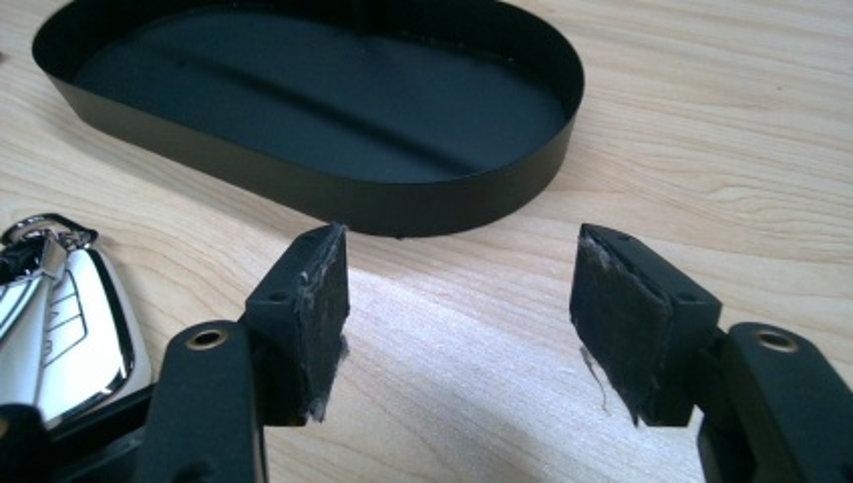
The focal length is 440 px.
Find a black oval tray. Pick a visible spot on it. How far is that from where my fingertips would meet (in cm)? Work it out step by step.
Where the fingertips would meet: pixel (460, 266), depth ≈ 11.2 cm
Black oval tray: pixel (381, 111), depth ≈ 22.4 cm
Ahead = object depth - fingertip depth = 22.4 - 11.2 = 11.2 cm
Right of the fingertips ≈ -3.2 cm
Down from the fingertips ≈ -7.3 cm
Total distance = √(ahead² + right² + down²) = √(11.2² + (-3.2)² + (-7.3)²) = 13.7 cm
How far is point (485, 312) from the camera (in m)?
0.153
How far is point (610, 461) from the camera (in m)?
0.122
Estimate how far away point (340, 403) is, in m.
0.134
